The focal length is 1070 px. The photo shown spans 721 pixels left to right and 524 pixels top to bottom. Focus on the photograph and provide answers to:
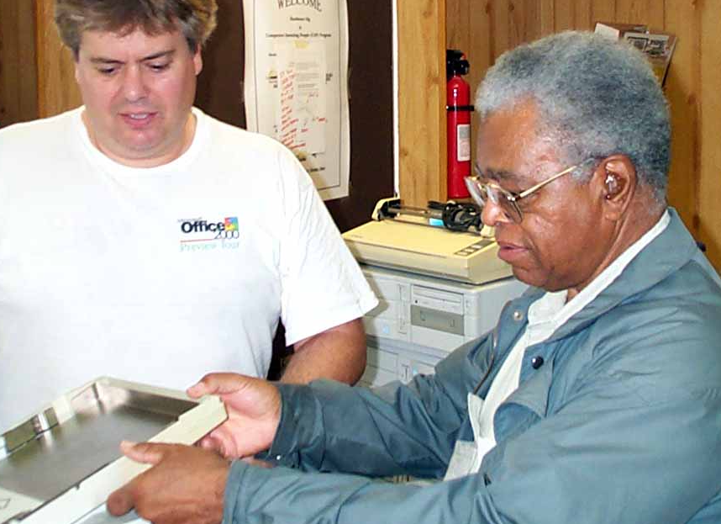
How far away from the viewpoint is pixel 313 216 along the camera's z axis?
6.20 feet

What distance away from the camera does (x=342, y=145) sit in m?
3.02

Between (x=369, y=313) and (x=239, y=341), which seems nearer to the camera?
(x=239, y=341)

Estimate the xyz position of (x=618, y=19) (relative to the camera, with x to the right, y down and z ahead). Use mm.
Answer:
(1036, -971, 4295)

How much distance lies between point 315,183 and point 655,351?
1834mm

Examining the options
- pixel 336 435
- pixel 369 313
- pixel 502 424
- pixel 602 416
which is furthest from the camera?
pixel 369 313

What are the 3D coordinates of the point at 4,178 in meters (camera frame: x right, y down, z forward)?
(-0.59, -0.14, 1.75)

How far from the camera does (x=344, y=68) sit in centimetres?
298

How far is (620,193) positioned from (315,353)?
70 centimetres

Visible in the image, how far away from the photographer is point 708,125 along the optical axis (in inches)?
160

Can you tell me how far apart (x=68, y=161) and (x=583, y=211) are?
879mm

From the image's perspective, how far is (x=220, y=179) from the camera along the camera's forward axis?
1816mm

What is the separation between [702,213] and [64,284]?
119 inches

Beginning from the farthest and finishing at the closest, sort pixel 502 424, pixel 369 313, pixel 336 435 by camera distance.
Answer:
pixel 369 313
pixel 336 435
pixel 502 424

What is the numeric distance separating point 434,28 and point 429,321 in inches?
38.4

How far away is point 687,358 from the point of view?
4.00ft

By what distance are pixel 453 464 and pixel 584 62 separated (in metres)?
0.64

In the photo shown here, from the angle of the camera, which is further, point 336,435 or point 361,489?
point 336,435

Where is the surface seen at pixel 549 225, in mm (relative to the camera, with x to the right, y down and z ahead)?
(245, -47, 1388)

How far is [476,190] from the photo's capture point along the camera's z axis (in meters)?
1.50

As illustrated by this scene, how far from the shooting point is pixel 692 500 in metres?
1.21

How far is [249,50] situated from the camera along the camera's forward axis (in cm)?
273
